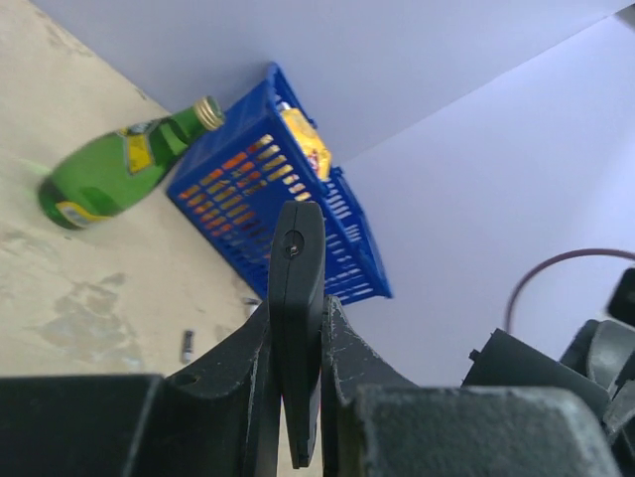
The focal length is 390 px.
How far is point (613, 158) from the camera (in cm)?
78.1
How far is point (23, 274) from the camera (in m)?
0.307
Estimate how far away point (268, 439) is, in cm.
9.5
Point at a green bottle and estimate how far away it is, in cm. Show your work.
Pixel: (113, 171)
Edges: (47, 215), (217, 104)
Size in the image = √((217 − 47)² + (215 − 104)²) = 203 px
True size ≈ 18.8 cm
Distance from the camera = focal length × true size ÷ size in the image = 390 × 18.8 ÷ 203 = 36.1 cm
